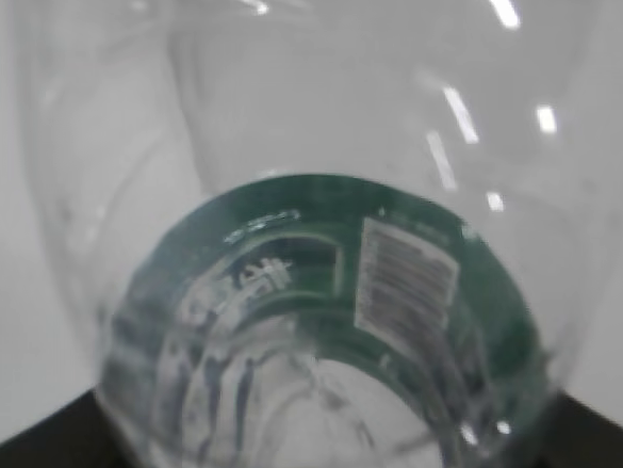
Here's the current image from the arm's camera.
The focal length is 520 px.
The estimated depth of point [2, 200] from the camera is 0.328 m.
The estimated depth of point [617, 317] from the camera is 0.317 m.
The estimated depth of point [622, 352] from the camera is 0.313 m.
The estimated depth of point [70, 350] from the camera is 0.326 m.
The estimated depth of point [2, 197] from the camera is 0.329 m.
